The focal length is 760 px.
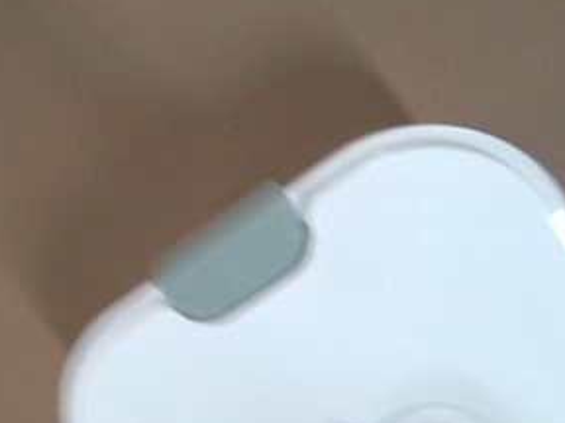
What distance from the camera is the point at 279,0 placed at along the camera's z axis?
0.45 m

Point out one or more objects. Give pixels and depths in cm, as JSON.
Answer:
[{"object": "lid", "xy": [503, 320], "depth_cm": 30.6}]

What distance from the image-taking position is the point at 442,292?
0.30 meters

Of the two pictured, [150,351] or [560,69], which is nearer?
[150,351]

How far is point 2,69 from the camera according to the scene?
1.514 ft

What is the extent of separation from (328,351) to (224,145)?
187 millimetres

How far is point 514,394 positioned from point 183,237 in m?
0.23

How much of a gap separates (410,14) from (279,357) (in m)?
0.23

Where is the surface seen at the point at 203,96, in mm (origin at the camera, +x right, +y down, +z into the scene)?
(-48, -68, 458)

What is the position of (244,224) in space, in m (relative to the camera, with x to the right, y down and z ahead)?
(-0.016, 0.005, 0.300)

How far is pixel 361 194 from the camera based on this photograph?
301mm

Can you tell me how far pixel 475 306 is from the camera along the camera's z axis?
30.6 cm

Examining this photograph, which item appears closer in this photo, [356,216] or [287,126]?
[356,216]

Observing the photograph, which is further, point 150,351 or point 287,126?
point 287,126

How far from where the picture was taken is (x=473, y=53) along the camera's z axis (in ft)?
1.47

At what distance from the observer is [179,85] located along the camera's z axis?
458 mm

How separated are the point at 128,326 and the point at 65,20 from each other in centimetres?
22.6

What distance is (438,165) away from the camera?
298 mm
